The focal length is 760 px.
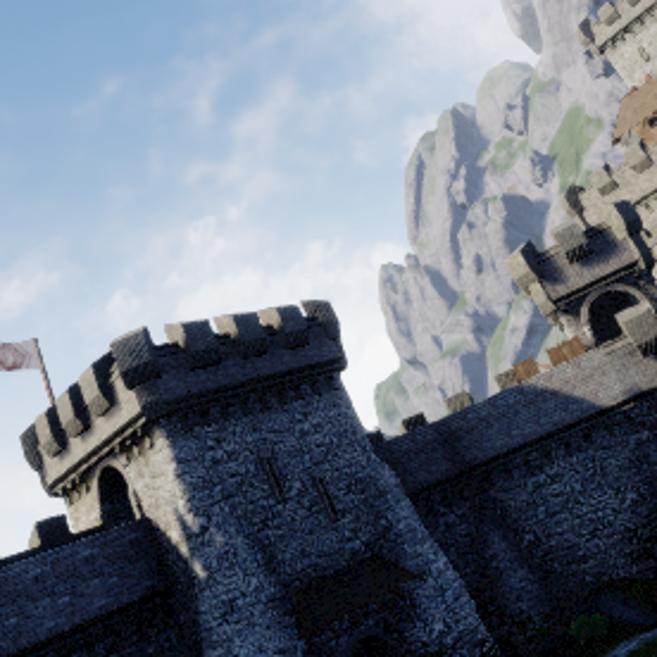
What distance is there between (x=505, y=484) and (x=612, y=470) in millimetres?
4772

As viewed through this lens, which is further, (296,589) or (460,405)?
(460,405)

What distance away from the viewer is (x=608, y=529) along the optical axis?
37.4 meters

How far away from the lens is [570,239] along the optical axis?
4188 cm

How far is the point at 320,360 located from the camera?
112 feet

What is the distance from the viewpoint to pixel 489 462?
3867cm

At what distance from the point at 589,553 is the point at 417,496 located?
25.9ft

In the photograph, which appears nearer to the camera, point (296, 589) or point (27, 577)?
point (27, 577)

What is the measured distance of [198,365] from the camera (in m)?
29.7

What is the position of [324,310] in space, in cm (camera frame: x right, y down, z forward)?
(-37, -103, 3553)

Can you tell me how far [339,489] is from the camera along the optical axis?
32.5 meters

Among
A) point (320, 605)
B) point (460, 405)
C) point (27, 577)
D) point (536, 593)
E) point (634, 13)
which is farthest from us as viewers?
point (634, 13)

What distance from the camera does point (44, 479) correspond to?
115 ft

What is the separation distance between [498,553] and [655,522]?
22.7 feet

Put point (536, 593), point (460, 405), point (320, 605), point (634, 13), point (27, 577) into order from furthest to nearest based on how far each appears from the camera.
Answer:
point (634, 13)
point (460, 405)
point (536, 593)
point (320, 605)
point (27, 577)

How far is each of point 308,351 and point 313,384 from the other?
146 centimetres

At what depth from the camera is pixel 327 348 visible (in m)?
35.0

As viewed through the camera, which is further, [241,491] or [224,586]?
[241,491]

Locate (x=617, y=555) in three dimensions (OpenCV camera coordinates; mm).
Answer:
(12516, 9718, 37220)

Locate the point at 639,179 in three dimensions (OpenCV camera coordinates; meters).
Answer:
(22.45, -11.34, 57.82)

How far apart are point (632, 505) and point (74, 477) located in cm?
2474

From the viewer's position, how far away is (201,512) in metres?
28.0

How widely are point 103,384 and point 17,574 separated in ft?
24.0
